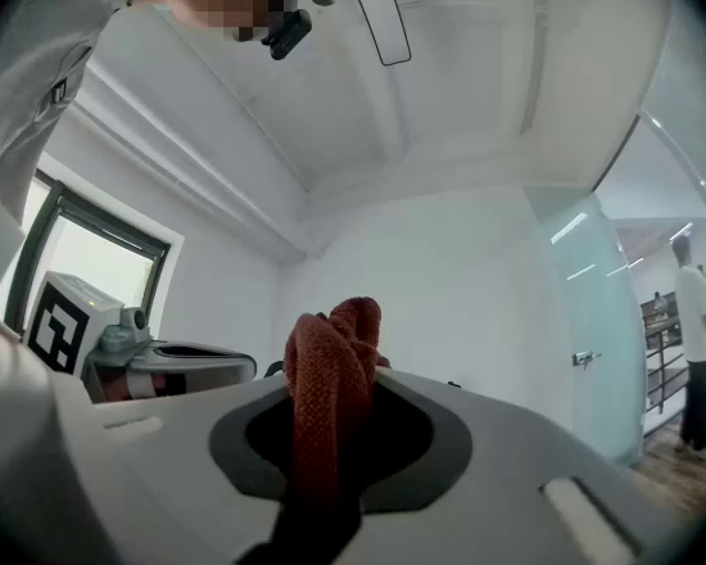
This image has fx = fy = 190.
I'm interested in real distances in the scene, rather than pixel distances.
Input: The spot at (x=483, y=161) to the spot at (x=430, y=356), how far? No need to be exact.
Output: Approximately 2.0 m.
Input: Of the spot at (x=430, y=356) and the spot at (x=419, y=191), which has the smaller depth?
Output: That's the spot at (x=430, y=356).
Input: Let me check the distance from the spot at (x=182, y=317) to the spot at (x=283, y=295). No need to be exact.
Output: Roughly 1.0 m.
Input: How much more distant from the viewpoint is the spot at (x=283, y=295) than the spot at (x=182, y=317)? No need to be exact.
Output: I'd say 0.9 m.
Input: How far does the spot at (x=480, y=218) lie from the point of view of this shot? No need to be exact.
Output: About 1.5 m from the camera.
